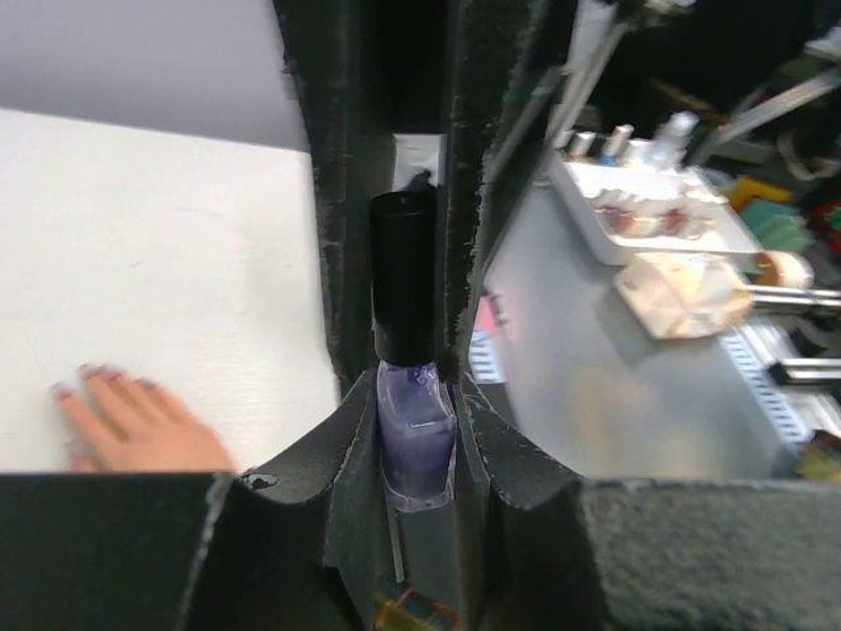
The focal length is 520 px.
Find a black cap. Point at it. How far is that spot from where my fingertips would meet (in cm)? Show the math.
Where the fingertips would meet: pixel (417, 383), depth ≈ 14.9 cm
Black cap: pixel (401, 289), depth ≈ 10.2 cm
Forward = object depth - fingertip depth = 10.2 - 14.9 = -4.7 cm
Right of the fingertips ≈ -0.3 cm
Down from the fingertips ≈ -2.4 cm
Total distance = √(forward² + right² + down²) = √((-4.7)² + (-0.3)² + (-2.4)²) = 5.3 cm
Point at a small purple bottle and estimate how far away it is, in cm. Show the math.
Location: (414, 441)
Edge pixels: (397, 192), (424, 509)
Span in the image = √((424 - 397)² + (509 - 192)²) = 318 px
Actual span ≈ 7.1 cm
Distance = focal length · actual span / span in the image = 520 · 7.1 / 318 = 11.6 cm
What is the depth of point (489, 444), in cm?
9.1
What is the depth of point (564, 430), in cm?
49.9
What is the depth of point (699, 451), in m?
0.531
